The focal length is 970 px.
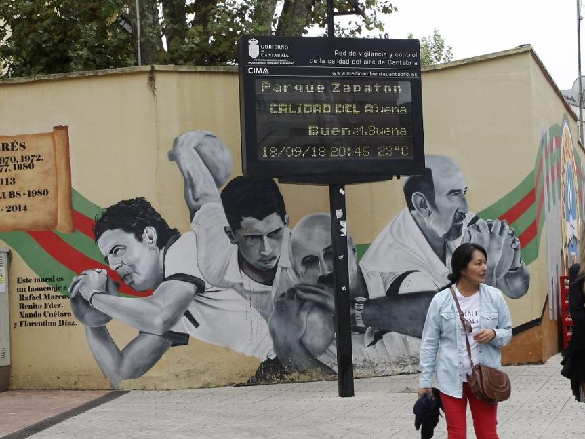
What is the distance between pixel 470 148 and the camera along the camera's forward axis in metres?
13.2

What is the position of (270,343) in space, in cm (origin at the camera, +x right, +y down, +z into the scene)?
(-29, 161, 1256)

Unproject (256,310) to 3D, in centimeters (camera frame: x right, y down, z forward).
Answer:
(-46, 118, 1255)

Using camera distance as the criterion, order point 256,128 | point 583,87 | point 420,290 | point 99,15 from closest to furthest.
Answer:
point 256,128
point 420,290
point 99,15
point 583,87

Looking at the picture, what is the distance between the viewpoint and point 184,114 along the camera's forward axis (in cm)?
1260

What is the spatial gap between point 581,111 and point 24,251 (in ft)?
79.2

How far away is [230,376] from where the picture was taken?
12.5 metres

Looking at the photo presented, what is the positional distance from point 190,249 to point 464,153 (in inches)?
155

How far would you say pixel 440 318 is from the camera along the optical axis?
609 centimetres

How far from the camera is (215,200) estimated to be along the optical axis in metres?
12.5

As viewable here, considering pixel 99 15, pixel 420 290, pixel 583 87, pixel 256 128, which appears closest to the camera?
pixel 256 128

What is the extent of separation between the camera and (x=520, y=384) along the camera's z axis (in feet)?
38.2

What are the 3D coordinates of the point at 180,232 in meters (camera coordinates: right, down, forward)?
(-1.43, 0.17, 12.47)

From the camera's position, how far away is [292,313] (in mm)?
12616

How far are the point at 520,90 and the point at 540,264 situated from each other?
2444 mm

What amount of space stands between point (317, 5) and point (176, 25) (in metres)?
2.96

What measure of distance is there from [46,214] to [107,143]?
1259 millimetres

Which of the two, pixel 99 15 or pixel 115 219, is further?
pixel 99 15

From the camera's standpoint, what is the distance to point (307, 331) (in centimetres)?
1265

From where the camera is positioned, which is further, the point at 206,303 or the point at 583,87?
the point at 583,87

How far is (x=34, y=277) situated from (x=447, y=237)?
551 cm

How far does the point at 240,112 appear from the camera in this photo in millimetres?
11101

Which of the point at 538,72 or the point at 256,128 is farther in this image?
the point at 538,72
